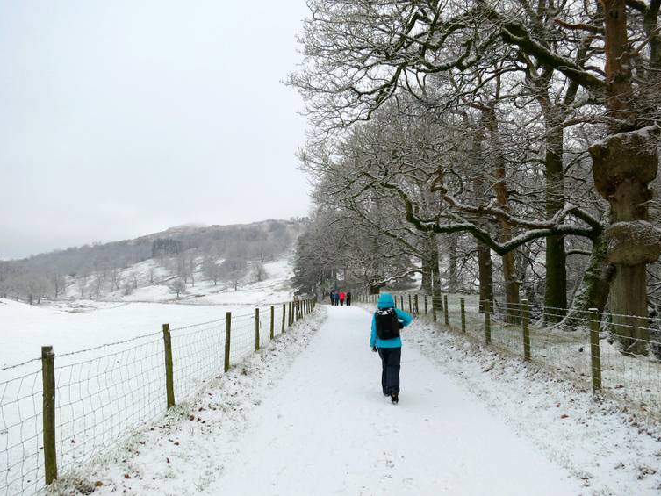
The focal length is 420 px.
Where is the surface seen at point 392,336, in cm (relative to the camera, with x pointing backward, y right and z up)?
(-711, 107, -152)

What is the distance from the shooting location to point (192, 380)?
8684mm

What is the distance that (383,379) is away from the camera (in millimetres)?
7204

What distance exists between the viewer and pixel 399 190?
12.9 meters

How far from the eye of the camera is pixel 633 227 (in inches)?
302

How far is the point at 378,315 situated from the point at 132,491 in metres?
4.50

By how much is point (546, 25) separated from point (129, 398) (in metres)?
12.9

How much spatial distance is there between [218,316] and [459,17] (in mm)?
22215

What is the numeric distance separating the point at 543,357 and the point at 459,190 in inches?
286

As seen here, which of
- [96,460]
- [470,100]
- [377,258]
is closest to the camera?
[96,460]

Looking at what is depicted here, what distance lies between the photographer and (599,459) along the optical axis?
4418 millimetres

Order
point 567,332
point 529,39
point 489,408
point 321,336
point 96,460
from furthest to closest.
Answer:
1. point 321,336
2. point 567,332
3. point 529,39
4. point 489,408
5. point 96,460

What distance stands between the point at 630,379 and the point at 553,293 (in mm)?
6735

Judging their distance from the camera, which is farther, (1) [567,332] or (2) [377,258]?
(2) [377,258]

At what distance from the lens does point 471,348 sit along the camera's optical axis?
10387mm

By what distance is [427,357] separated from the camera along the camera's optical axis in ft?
35.8

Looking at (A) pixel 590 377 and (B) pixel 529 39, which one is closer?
(A) pixel 590 377

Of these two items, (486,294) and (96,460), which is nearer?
(96,460)

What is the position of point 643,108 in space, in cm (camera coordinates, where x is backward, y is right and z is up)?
(-675, 513, 228)

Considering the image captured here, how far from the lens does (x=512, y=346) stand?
9512 millimetres

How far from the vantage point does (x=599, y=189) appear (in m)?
8.55

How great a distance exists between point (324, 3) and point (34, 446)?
1017 cm

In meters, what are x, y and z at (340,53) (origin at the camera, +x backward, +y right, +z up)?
(-9.62, 0.23, 4.50)
